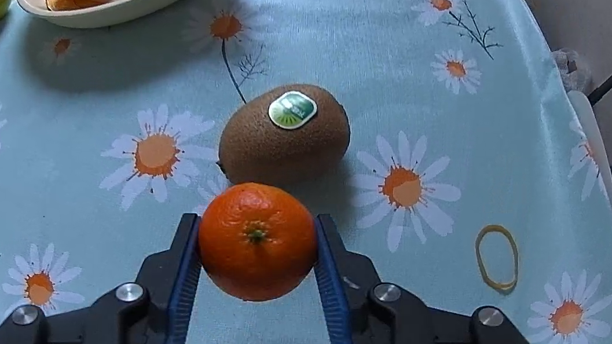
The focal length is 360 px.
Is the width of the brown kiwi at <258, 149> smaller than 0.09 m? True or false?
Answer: true
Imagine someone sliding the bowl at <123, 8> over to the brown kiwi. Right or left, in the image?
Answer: right
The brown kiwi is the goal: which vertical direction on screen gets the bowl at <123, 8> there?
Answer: down
